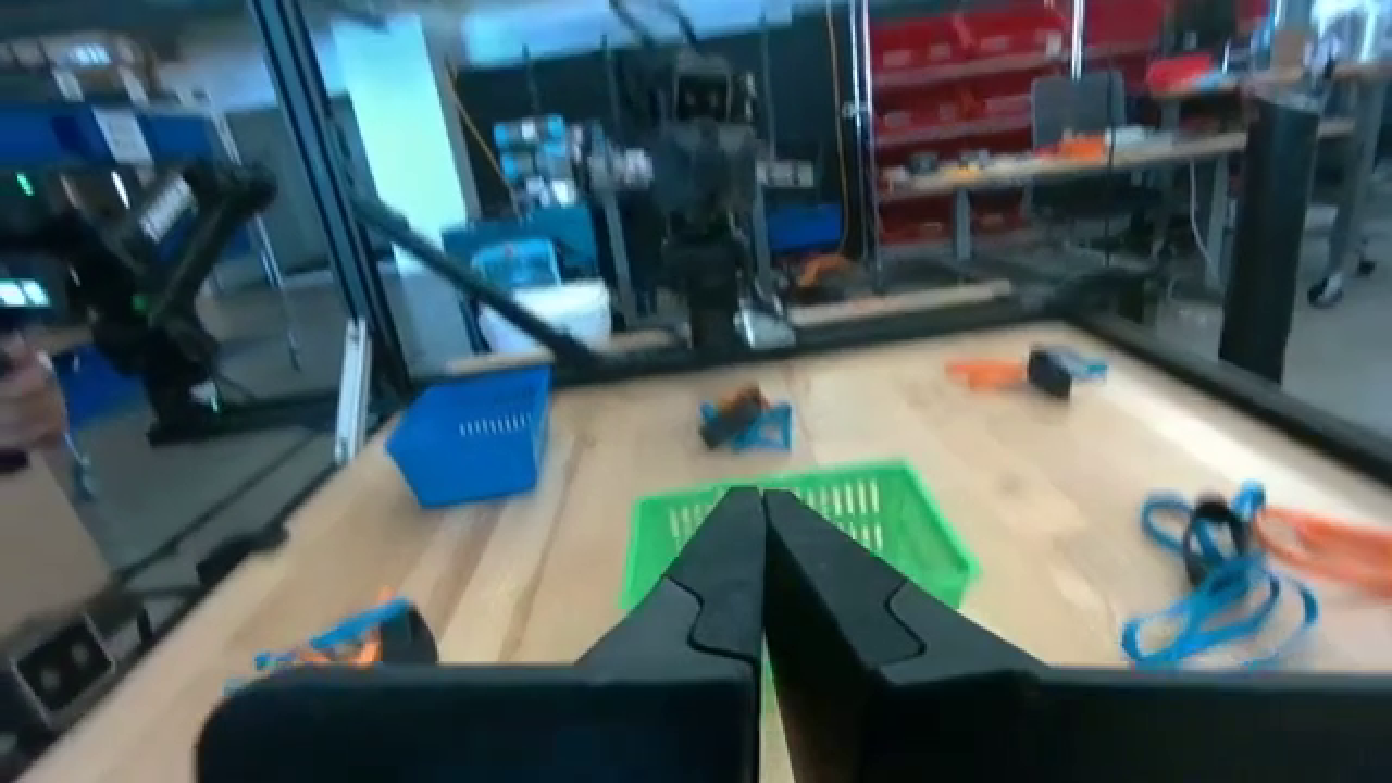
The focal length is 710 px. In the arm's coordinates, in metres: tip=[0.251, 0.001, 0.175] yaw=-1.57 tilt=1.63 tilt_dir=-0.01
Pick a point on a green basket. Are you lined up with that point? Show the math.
Green basket: pixel (873, 499)
Spot straight below the gripper: below the picture
Error right in the picture ≈ 0.061 m
Error up in the picture ≈ 0.254 m
Picture right, in the arm's axes = (cos(yaw), sin(yaw)) = (cos(-1.57), sin(-1.57)) = (0.001, -1.000)
Picture up, in the arm's axes = (-sin(yaw), cos(yaw)) = (1.000, 0.001)
Move = error right × picture right + error up × picture up = 0.061 × (0.001, -1.000) + 0.254 × (1.000, 0.001) = (0.254, -0.061) m
Goal = tip + move = (0.251, 0.001) + (0.254, -0.061) = (0.505, -0.060) m
Distance to move = √(0.254² + (-0.061)²) = 0.261 m
Lined up (within 0.02 m)? 0.261 ≥ 0.02, so no
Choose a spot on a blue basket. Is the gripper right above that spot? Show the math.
Blue basket: pixel (466, 444)
Spot straight below the gripper: below the picture
Error right in the picture ≈ -0.205 m
Error up in the picture ≈ 0.379 m
Picture right, in the arm's axes = (cos(yaw), sin(yaw)) = (cos(-1.57), sin(-1.57)) = (0.001, -1.000)
Picture up, in the arm's axes = (-sin(yaw), cos(yaw)) = (1.000, 0.001)
Move = error right × picture right + error up × picture up = -0.205 × (0.001, -1.000) + 0.379 × (1.000, 0.001) = (0.379, 0.205) m
Goal = tip + move = (0.251, 0.001) + (0.379, 0.205) = (0.630, 0.206) m
Distance to move = √(0.379² + 0.205²) = 0.431 m
Lined up (within 0.02 m)? 0.431 ≥ 0.02, so no
